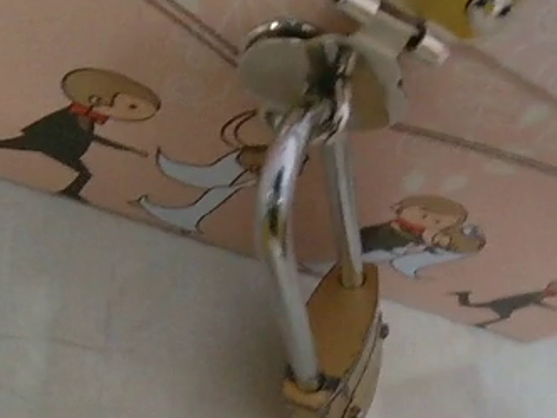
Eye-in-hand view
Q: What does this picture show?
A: A close-up of a padlock hanging from a metal clasp on a pink surface decorated with cartoon figures, against a pale background.
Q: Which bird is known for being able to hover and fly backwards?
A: The hummingbird
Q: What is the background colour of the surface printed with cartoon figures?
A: Pale pink
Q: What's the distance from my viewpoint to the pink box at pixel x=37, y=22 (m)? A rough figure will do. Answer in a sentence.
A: The camera's distance to the pink box at pixel x=37, y=22 comes out to 0.08 m.
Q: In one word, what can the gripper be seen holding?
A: Nothing
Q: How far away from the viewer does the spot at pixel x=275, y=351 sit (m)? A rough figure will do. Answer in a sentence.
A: Relative to the camera, the spot at pixel x=275, y=351 sits at a depth of 0.13 m.
